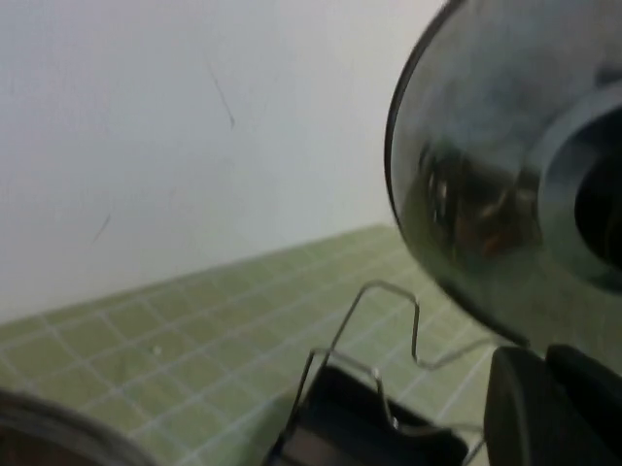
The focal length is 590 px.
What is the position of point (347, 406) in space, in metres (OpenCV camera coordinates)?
(0.039, 0.162, 0.575)

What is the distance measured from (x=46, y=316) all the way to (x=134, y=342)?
0.082m

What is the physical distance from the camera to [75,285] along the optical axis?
548 mm

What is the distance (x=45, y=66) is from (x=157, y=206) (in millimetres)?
191

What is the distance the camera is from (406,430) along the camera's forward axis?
55.7cm

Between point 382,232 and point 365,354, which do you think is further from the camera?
point 382,232

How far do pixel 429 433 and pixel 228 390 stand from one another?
19.3 centimetres

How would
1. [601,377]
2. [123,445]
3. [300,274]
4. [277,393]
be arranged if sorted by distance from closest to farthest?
[601,377], [123,445], [277,393], [300,274]

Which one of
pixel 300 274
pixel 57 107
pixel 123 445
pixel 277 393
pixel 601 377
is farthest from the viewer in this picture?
pixel 300 274

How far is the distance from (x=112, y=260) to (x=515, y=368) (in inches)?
20.20

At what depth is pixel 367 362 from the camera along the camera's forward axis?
0.674 meters

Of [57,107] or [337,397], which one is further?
[337,397]

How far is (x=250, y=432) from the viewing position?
50.9 centimetres

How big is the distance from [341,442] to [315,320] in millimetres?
204

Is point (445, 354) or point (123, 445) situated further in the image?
point (445, 354)

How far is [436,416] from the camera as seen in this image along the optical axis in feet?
2.066

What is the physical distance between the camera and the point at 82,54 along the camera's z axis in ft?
1.332

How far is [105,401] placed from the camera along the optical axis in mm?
483

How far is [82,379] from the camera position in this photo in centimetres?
49.6

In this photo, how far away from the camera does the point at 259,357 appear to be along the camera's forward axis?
616mm

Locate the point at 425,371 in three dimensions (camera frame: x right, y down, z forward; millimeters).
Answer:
(140, 155, 698)

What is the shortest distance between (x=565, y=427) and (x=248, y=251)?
67.6 cm

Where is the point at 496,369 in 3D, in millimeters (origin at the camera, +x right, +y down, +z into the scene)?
(35, 24, 109)
